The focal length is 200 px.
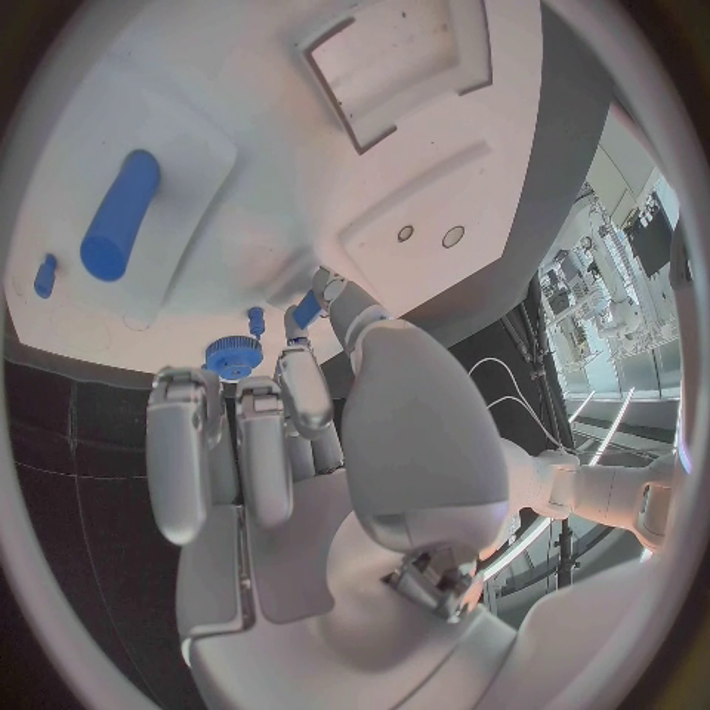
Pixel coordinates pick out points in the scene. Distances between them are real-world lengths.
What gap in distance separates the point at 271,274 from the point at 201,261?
4.9 cm

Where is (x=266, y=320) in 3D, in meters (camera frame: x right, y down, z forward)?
(-0.076, -0.026, 0.176)

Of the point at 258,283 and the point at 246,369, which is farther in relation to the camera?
the point at 246,369

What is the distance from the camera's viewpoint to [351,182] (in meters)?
0.094

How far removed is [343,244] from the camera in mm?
124

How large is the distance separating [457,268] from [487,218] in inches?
2.46

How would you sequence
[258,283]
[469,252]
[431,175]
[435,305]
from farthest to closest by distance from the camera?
1. [435,305]
2. [469,252]
3. [258,283]
4. [431,175]

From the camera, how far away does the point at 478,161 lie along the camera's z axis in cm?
8.7

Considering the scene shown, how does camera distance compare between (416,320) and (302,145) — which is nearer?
(302,145)

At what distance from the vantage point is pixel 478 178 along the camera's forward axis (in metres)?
0.098

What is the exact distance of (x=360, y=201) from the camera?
0.107 m

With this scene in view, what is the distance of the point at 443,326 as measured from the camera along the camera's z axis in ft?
1.209

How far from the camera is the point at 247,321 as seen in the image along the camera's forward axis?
0.165 m

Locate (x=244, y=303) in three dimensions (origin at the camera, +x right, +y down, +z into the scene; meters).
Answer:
(-0.083, -0.033, 0.145)

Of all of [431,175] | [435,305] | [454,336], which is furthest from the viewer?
[454,336]

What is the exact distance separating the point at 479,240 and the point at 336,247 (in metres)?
0.145

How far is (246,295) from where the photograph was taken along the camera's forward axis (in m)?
0.138

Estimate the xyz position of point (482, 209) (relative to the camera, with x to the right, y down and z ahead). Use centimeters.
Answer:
(11.0, -9.6, 12.4)

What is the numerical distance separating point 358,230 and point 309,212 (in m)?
0.033

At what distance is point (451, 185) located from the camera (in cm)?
10.1

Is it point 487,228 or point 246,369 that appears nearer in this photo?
point 487,228

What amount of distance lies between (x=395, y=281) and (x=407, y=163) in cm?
9.4
